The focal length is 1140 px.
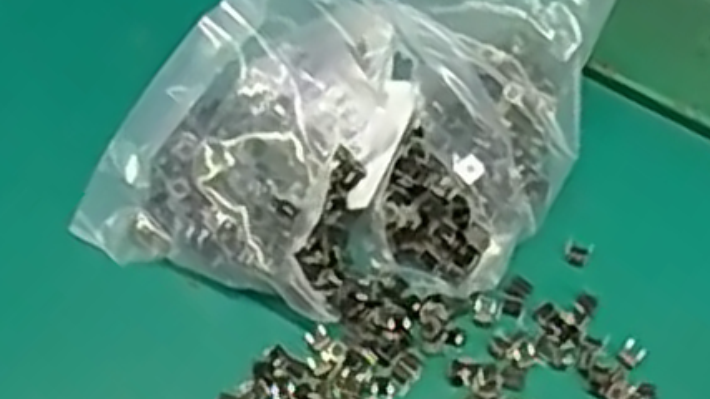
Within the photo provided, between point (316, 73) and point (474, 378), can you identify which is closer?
point (474, 378)

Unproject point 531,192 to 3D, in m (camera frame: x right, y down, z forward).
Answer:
(0.055, -0.002, 0.356)

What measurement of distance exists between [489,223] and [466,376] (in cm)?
4.6

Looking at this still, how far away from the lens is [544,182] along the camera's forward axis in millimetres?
356

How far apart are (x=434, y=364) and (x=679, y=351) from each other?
0.246 ft

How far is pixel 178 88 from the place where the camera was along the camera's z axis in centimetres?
34.0

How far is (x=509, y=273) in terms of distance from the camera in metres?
0.351

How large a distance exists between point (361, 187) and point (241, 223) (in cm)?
4.2

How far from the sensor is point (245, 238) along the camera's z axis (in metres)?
0.330

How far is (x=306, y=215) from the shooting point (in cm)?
32.6

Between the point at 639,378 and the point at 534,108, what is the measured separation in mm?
89

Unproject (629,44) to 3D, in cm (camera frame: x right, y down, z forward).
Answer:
(9.3, -5.3, 38.7)

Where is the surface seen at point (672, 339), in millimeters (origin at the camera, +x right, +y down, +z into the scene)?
(97, 43, 345)

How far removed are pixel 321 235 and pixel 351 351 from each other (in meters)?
0.036

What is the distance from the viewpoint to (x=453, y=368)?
33.6cm

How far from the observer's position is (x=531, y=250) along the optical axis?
35.5cm

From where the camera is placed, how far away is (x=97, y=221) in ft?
1.166

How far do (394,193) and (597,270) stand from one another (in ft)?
0.225

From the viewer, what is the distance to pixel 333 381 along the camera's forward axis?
0.331 meters

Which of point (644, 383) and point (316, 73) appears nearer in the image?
point (644, 383)
